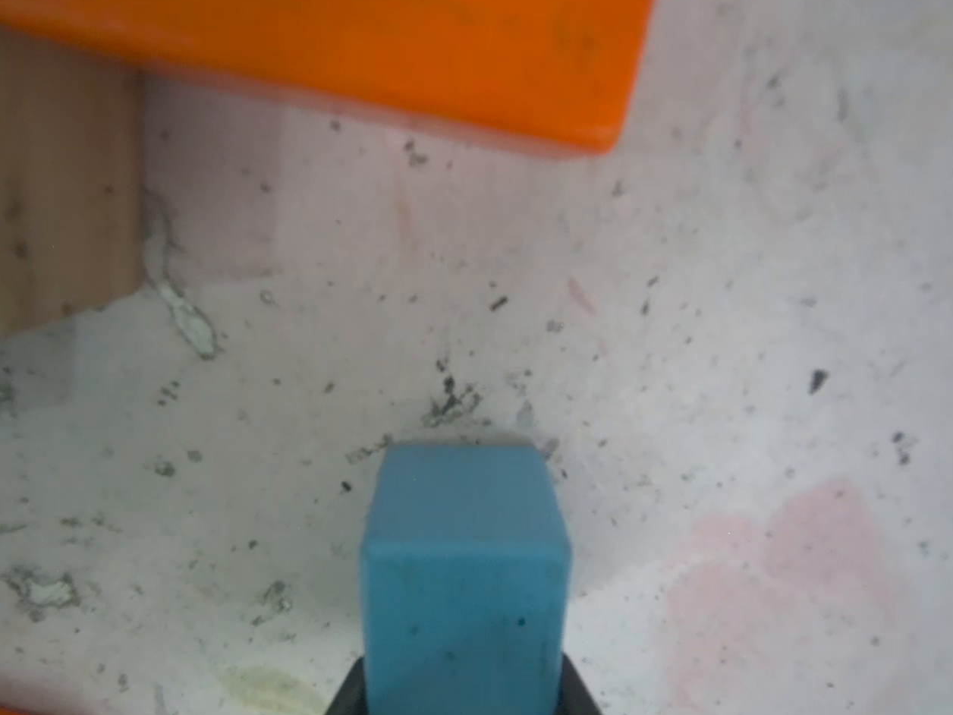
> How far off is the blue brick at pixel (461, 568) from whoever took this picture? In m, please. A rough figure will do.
Approximately 0.07 m.
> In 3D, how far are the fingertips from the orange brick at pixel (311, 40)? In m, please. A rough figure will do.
0.10 m, roughly.
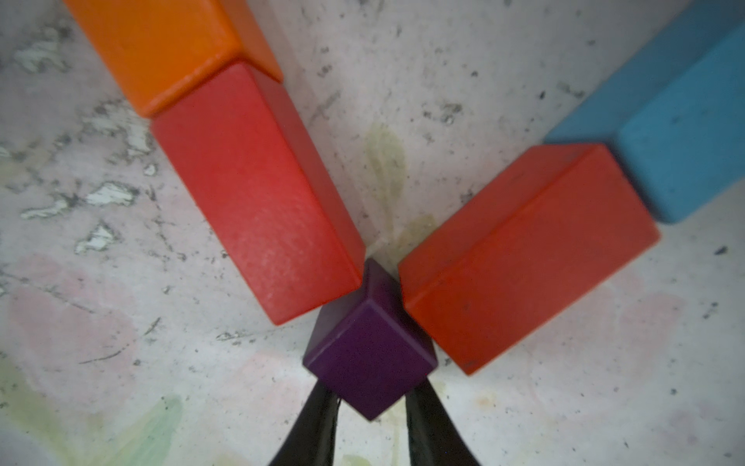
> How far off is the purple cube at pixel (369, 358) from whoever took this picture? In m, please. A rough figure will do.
Approximately 0.08 m.
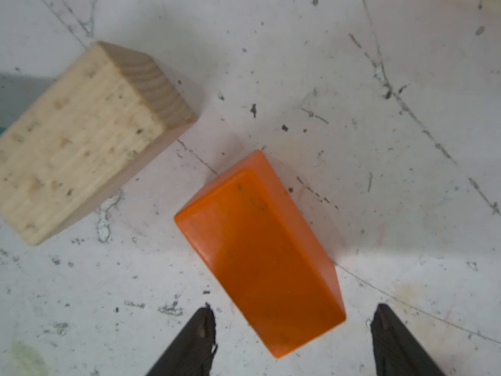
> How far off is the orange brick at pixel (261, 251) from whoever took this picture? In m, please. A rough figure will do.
Approximately 0.09 m.
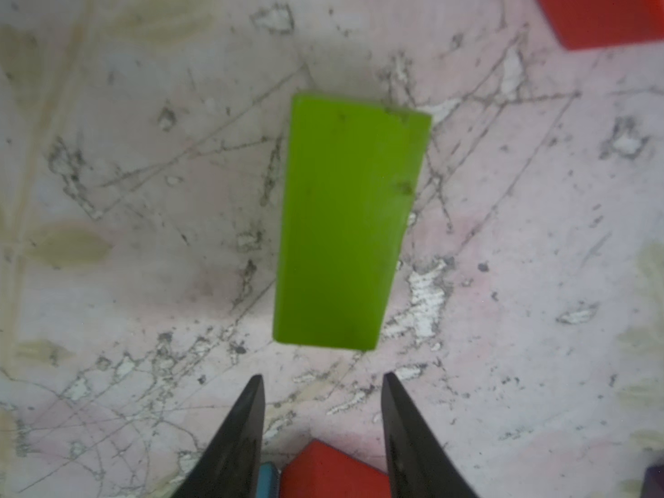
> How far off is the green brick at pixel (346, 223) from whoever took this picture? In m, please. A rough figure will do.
Approximately 0.07 m.
